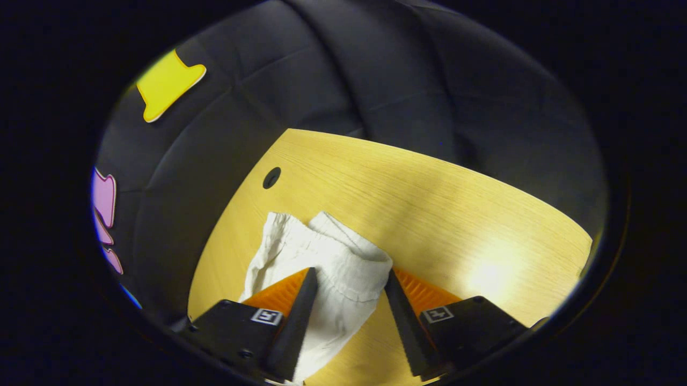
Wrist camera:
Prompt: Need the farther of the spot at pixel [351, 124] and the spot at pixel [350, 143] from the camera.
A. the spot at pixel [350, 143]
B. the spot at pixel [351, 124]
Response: B. the spot at pixel [351, 124]

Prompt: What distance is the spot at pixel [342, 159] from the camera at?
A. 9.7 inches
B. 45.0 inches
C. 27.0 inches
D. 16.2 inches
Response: A. 9.7 inches

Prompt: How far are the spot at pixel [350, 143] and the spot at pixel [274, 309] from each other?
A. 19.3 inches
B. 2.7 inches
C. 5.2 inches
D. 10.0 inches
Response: D. 10.0 inches

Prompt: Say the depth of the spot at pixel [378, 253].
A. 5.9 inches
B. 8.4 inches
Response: A. 5.9 inches

